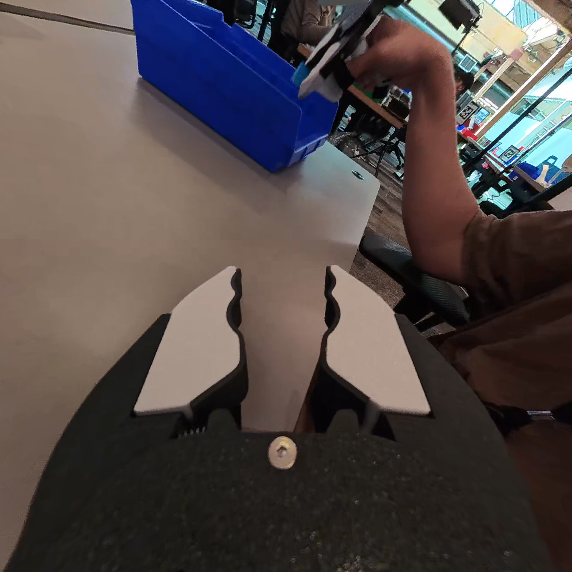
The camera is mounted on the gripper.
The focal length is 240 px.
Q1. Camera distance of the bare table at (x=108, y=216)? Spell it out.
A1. eight inches

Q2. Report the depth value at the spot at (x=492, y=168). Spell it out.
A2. one hundred eight inches

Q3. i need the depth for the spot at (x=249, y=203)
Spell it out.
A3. thirteen inches

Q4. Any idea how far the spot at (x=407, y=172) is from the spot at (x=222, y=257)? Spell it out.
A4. twelve inches

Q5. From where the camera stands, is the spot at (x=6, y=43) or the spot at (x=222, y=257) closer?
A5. the spot at (x=222, y=257)

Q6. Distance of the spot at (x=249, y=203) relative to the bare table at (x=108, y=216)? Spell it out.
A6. six inches

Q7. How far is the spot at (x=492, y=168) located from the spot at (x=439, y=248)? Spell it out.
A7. one hundred thirty-six inches

